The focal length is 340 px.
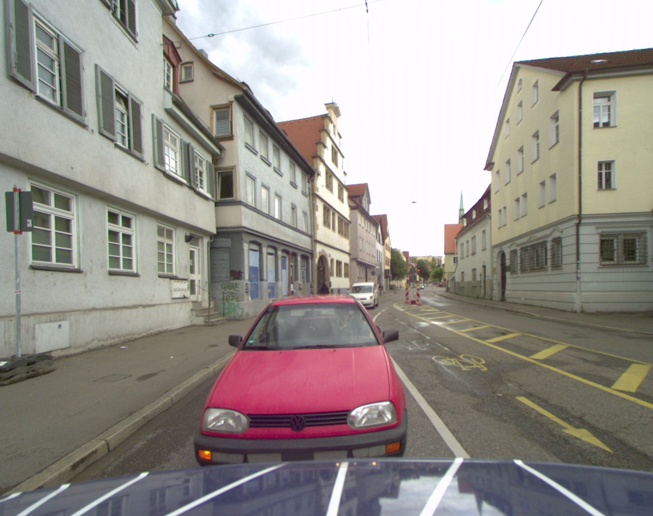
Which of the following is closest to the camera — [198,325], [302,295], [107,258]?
[107,258]

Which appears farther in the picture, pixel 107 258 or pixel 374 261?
pixel 374 261

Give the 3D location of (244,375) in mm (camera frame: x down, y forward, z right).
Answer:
(1094, 3080, -752)

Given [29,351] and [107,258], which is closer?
[29,351]

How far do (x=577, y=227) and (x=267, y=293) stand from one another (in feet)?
49.0

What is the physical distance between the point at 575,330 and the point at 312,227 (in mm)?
16916

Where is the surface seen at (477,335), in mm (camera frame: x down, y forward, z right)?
(2410, 9913, 4688)

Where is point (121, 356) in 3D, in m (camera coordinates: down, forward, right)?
(2.24, 7.65, -4.56)

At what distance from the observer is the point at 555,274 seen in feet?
55.1

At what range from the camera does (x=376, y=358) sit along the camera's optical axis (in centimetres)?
320

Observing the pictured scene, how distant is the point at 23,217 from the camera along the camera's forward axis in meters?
5.58

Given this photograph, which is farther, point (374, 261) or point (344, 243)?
point (374, 261)

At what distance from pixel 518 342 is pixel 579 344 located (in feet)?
4.80

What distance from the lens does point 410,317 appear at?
51.8 ft

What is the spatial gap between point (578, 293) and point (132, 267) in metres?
17.8

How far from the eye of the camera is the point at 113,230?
29.0ft

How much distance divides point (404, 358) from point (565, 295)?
13.0m

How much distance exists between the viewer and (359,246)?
123 feet

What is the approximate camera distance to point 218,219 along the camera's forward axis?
1479 centimetres

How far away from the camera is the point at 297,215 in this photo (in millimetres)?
21715

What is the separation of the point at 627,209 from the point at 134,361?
1957 centimetres

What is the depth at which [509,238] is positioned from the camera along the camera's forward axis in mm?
22897

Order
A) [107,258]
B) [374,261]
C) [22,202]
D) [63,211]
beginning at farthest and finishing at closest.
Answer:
[374,261] → [107,258] → [63,211] → [22,202]
